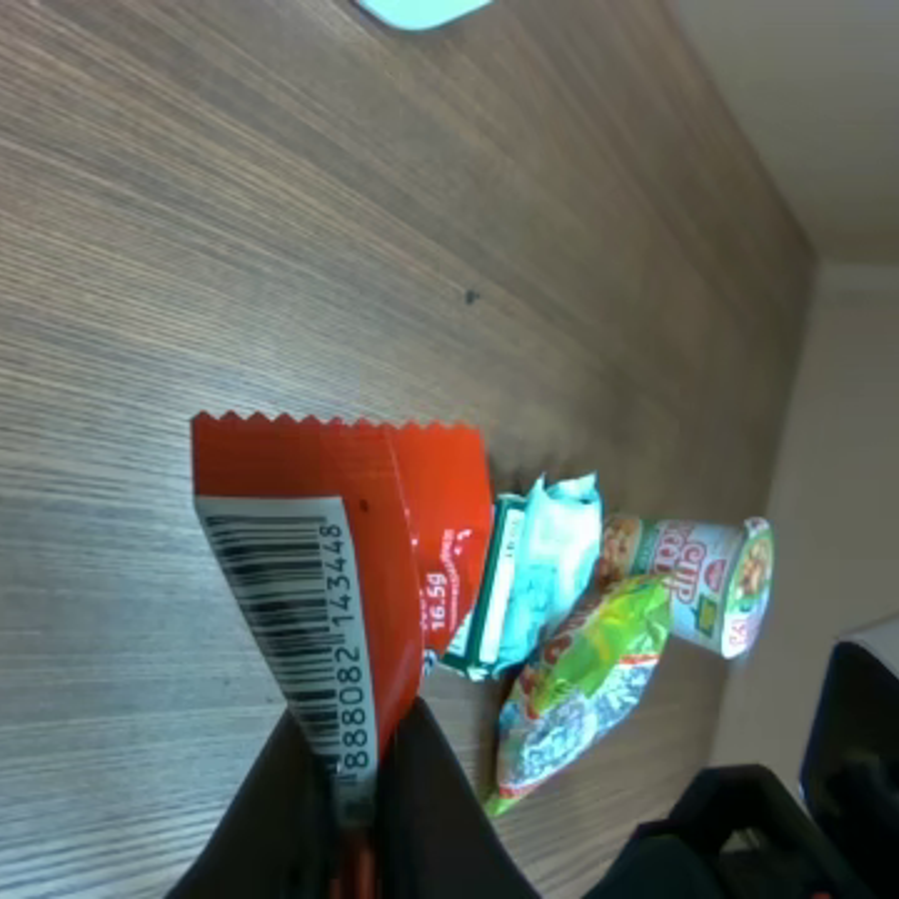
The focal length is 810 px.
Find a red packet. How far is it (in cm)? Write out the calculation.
Location: (345, 508)
Edges: (342, 423), (342, 822)
Size in the image = 822 − 423 = 399 px
Physical size ≈ 4.2 cm
Depth = focal length × physical size ÷ size in the image = 810 × 4.2 ÷ 399 = 8.5 cm
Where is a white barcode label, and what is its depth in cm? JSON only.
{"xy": [278, 538], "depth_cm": 8.6}
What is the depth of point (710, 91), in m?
0.611
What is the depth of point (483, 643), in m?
0.431
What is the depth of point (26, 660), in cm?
27.8
